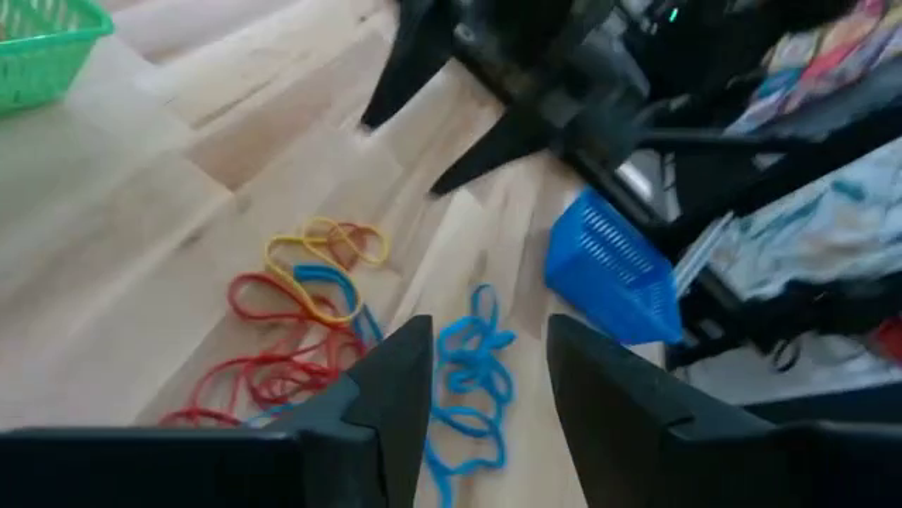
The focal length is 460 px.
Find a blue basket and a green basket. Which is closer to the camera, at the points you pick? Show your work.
Blue basket: at (594, 232), depth: about 51.6 cm
Green basket: at (30, 21), depth: about 23.4 cm
Compare the depths: 23.4 < 51.6
Closer to the camera: green basket
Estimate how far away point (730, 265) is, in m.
2.715
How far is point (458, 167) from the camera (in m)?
0.248
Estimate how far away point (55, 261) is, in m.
0.213
